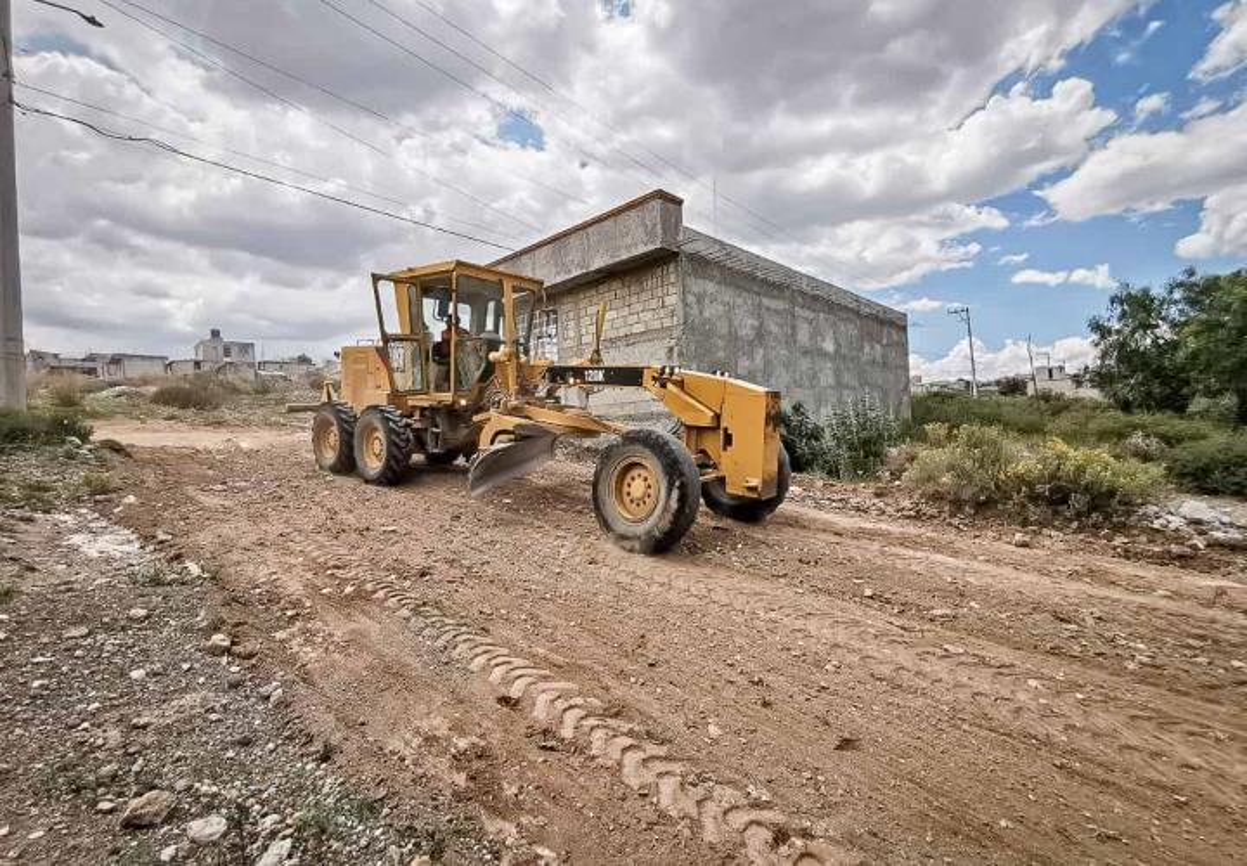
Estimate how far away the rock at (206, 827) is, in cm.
190.7
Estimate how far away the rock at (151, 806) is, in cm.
194.1
